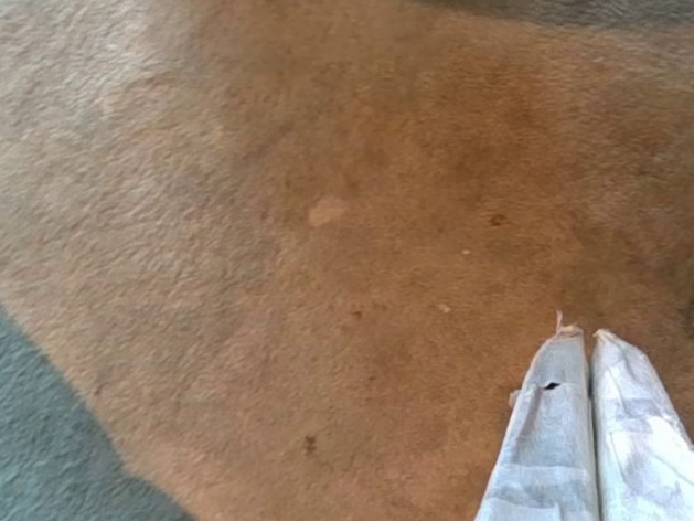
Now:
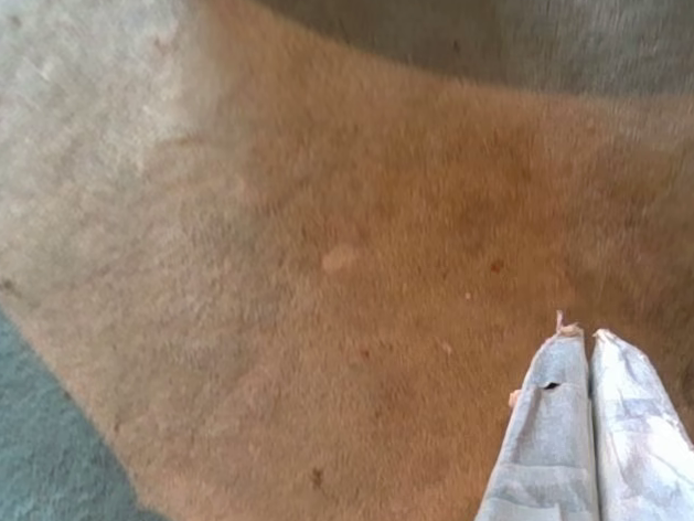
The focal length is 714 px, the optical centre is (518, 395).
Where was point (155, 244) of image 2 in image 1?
[127, 196]
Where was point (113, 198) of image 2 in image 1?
[79, 145]
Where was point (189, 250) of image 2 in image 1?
[164, 202]
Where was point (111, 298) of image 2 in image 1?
[84, 255]
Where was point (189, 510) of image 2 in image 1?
[177, 478]
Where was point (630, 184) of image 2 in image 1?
[643, 129]
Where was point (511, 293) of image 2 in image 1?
[512, 248]
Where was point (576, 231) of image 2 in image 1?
[583, 181]
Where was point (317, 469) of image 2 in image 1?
[309, 436]
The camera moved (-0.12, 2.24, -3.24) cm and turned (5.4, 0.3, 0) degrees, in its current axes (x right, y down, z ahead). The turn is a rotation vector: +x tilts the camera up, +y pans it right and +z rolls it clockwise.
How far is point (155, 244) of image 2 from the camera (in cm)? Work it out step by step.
In image 1: (127, 196)
Lens distortion: small
Corrected for the turn = (127, 196) rotated by (-5.4, -0.3, 0) degrees = (131, 266)
Shift in x = 131 - 155 = -24 px
Pixels from centre = 131 - 518 = -387 px
Depth = (focal length * move right - pixels from centre * move ahead) / shift = (714 * (-0.12) - (-387) * (-3.24)) / (-24) = (-85.68 - 1253.88) / (-24) = -1339.56 / (-24) = 55.8 cm
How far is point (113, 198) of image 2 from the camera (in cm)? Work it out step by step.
In image 1: (79, 145)
Lens distortion: small
Corrected for the turn = (79, 145) rotated by (-5.4, -0.3, 0) degrees = (86, 218)
Shift in x = 86 - 113 = -27 px
Pixels from centre = 86 - 518 = -432 px
Depth = (focal length * move right - pixels from centre * move ahead) / shift = (714 * (-0.12) - (-432) * (-3.24)) / (-27) = (-85.68 - 1399.68) / (-27) = -1485.36 / (-27) = 55.0 cm
